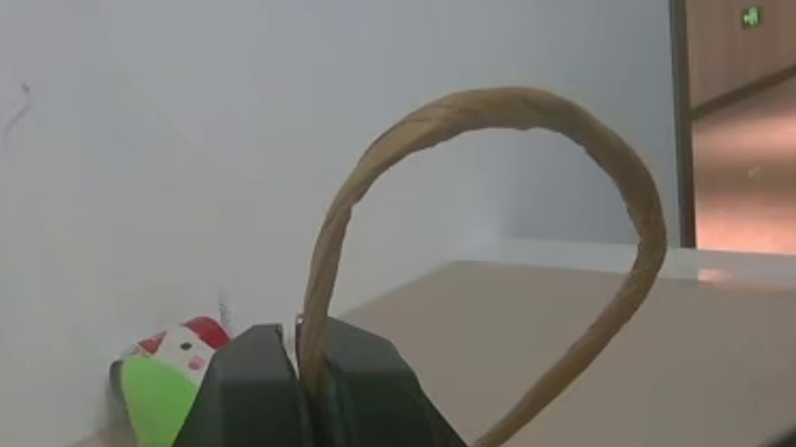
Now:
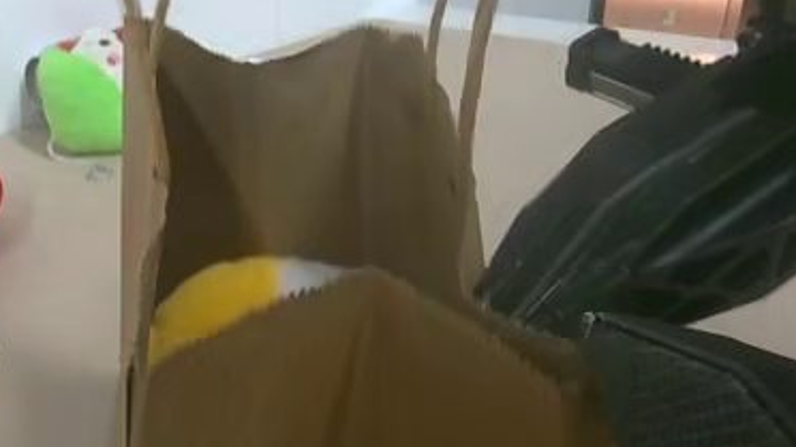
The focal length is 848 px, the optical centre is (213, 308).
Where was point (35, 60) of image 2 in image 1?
[118, 364]
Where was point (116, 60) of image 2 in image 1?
[198, 365]
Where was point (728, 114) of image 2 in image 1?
out of view
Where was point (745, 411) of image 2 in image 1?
on the gripper
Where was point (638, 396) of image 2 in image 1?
on the gripper
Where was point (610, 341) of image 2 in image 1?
on the gripper
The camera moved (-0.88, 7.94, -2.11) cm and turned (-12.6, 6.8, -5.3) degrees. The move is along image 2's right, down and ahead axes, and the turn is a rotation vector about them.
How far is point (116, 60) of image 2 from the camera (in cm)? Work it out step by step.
In image 1: (198, 365)
Lens distortion: small
With the camera's turn undone = (198, 365) rotated by (12.6, -6.8, 5.3) degrees = (99, 171)
Shift in y = 171 - 60 = 111 px
Pixels from centre = 171 - 308 = -137 px
Depth = (focal length * move down - pixels from centre * move ahead) / shift = (848 * 7.94 - (-137) * (-2.11)) / 111 = (6733.12 - 289.07) / 111 = 6444.05 / 111 = 58.1 cm
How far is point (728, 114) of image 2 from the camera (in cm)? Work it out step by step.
In image 1: out of view, so can't triangulate
Depth ~ 13.2 cm
